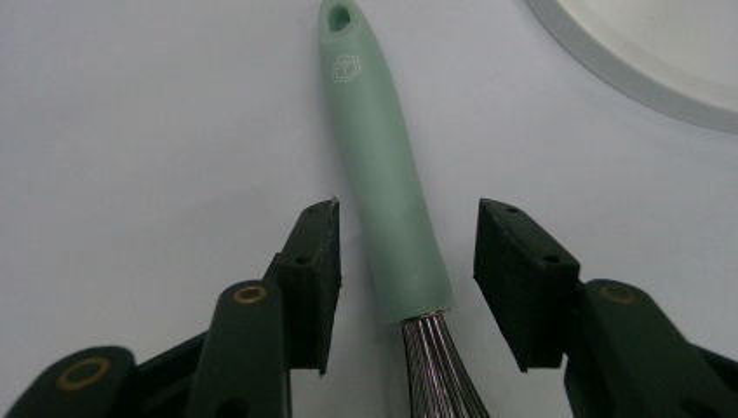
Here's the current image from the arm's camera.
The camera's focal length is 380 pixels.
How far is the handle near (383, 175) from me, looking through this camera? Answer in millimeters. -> 117 millimeters
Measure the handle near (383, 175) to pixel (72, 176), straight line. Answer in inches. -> 4.6 inches
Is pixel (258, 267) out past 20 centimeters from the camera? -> no
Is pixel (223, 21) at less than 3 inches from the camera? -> no
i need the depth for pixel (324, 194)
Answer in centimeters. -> 13.9 centimeters
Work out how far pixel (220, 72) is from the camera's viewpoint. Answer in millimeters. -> 150 millimeters
